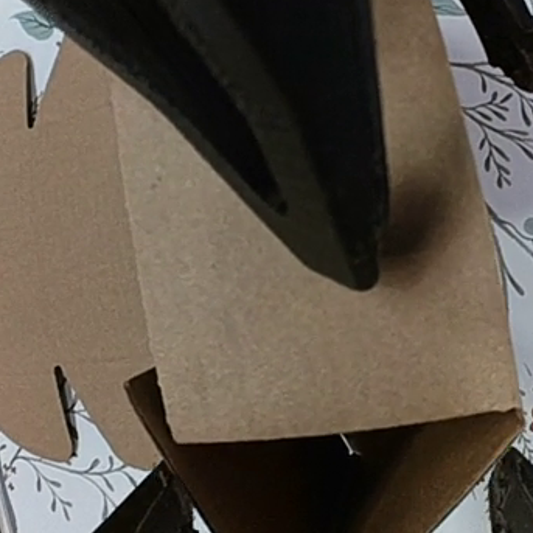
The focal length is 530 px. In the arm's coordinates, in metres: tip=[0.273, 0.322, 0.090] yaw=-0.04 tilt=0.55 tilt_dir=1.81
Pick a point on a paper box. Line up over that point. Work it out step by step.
Paper box: at (334, 415)
Where the gripper would land: (380, 383)
Offset right in the image ≈ 0.002 m
Offset up in the image ≈ 0.019 m, ignoring height (the point only appears below the landing spot because of the viewpoint)
Image right, in the arm's axes = (cos(yaw), sin(yaw)) = (cos(-0.04), sin(-0.04)) = (0.999, -0.040)
Image up, in the arm's axes = (-sin(yaw), cos(yaw)) = (0.040, 0.999)
Move = offset right * image right + offset up * image up = 0.002 * (0.999, -0.040) + 0.019 * (0.040, 0.999) = (0.003, 0.019) m
Target = tip + move = (0.273, 0.322) + (0.003, 0.019) = (0.276, 0.341) m
Distance to move = sqrt(0.003^2 + 0.019^2) = 0.019 m
Lined up before moving (within 0.02 m)? 0.019 < 0.02, so yes
